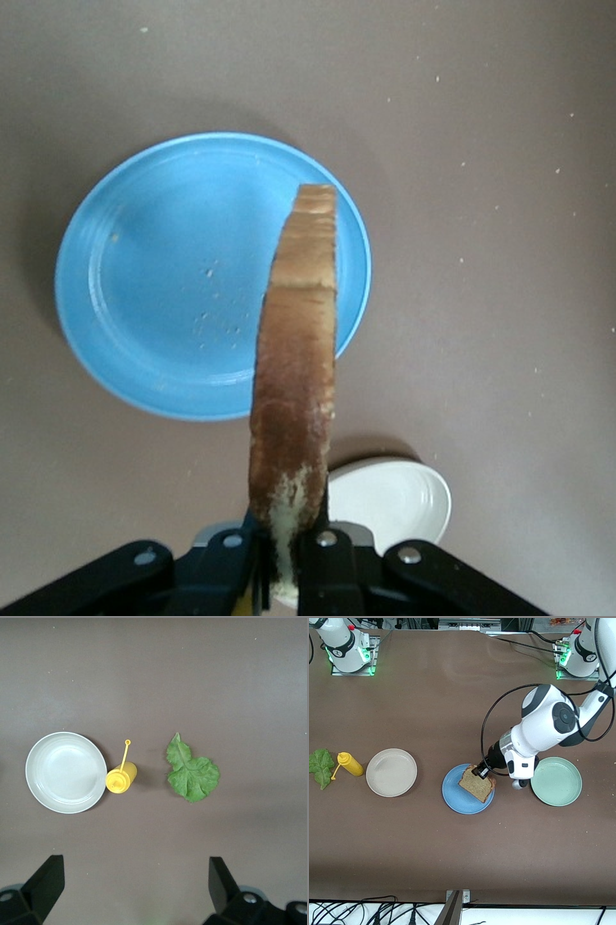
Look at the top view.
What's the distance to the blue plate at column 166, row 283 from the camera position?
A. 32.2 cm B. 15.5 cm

A

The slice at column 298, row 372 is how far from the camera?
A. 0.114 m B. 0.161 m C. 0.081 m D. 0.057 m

A

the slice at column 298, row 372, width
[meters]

0.018 m

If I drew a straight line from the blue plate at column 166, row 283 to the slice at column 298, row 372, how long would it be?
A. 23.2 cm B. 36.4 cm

A

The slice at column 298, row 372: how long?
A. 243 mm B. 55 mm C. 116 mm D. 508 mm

C

